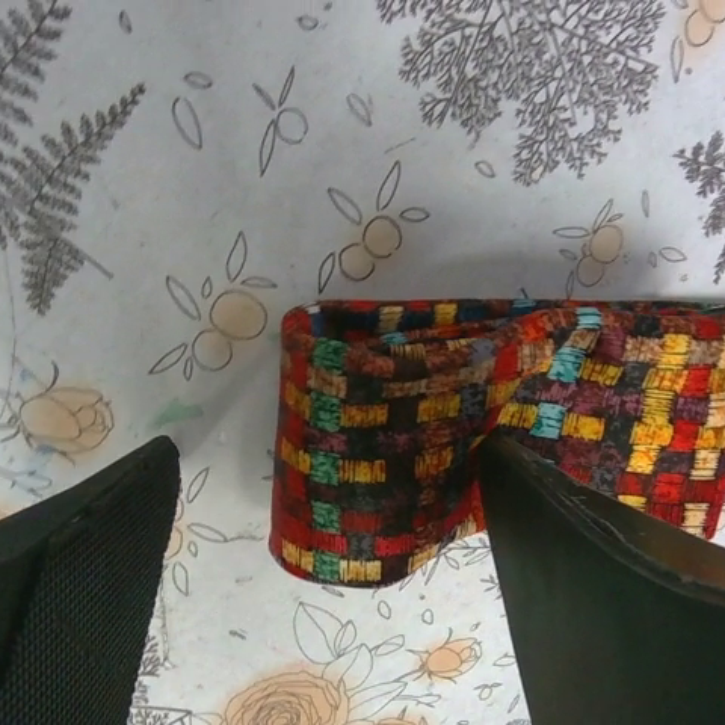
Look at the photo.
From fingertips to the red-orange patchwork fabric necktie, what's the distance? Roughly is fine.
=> 8 cm
